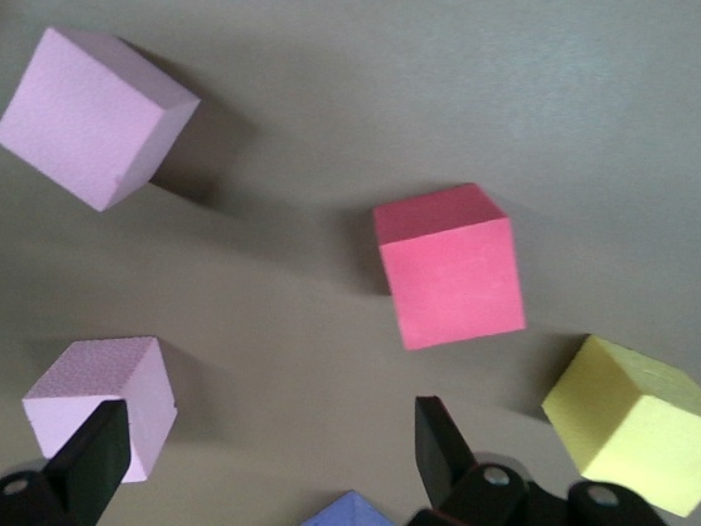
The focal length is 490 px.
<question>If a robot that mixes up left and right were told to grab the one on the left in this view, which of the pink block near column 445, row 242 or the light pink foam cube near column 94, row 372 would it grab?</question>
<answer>the pink block</answer>
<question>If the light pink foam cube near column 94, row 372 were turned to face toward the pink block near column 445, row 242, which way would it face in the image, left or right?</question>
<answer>right</answer>
